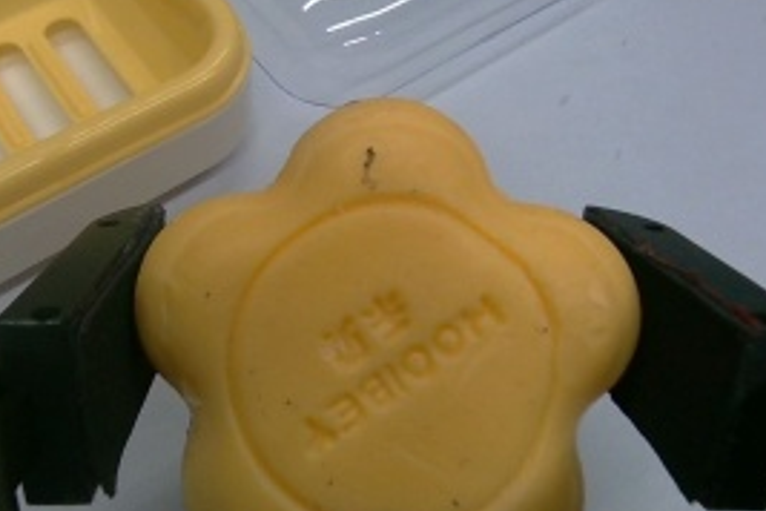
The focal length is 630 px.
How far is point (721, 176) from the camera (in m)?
0.172
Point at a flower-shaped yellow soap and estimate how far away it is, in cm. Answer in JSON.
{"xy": [388, 314], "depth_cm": 6.6}
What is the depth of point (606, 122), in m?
0.180
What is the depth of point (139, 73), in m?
0.167
